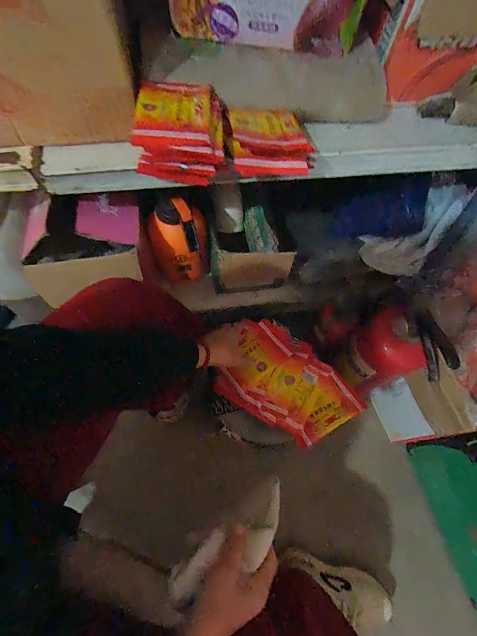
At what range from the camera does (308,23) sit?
1.577 feet

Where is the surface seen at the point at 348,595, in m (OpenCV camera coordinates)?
(0.217, 0.547, 0.611)

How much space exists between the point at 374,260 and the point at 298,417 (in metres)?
0.399

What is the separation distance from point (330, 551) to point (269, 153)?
0.893 meters

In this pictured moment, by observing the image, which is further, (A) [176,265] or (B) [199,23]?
(A) [176,265]

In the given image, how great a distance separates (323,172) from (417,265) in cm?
33.8

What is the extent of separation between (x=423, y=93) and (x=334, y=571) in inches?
38.11

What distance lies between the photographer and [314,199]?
75.0 cm

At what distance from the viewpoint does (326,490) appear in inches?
32.94

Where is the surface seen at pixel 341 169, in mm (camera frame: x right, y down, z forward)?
(165, -238, 511)

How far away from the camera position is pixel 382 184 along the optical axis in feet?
2.295

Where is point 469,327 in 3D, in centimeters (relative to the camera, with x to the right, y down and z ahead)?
(41.0, 1.8, 55.9)

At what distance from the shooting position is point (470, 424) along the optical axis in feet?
1.836

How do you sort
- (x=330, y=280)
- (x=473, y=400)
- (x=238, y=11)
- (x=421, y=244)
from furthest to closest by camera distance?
(x=330, y=280), (x=421, y=244), (x=473, y=400), (x=238, y=11)

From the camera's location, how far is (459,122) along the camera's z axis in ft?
1.839

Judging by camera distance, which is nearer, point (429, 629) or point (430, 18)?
point (430, 18)

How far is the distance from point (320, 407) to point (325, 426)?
0.038m

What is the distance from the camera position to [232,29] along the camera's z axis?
49.6cm

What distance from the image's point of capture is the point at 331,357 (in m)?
0.736

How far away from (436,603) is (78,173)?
135.0 cm

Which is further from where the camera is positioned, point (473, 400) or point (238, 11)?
point (473, 400)

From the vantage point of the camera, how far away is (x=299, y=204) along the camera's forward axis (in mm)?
759

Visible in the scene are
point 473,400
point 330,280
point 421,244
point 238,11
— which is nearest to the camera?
point 238,11
